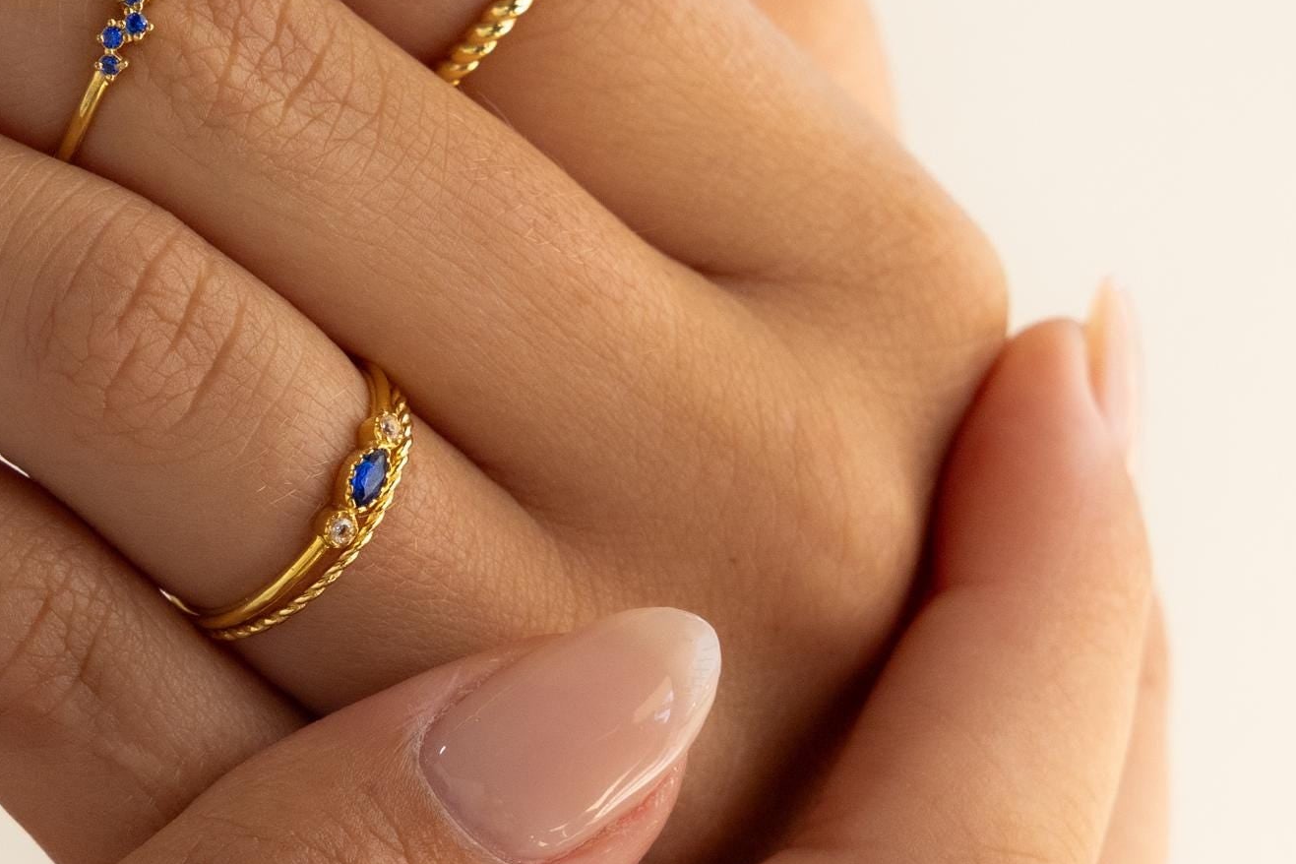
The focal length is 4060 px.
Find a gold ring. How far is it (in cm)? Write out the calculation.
Pixel: (337, 522)
Opposite edges: (233, 646), (410, 403)
Apparent size = sqrt((410 - 233)^2 + (646 - 403)^2) = 301 px
Real size: about 1.8 cm
Depth = focal length * real size / apparent size = 4060 * 1.8 / 301 = 24.3 cm
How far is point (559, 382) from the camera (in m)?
0.249
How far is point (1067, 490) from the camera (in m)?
0.263
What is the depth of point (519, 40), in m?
0.256
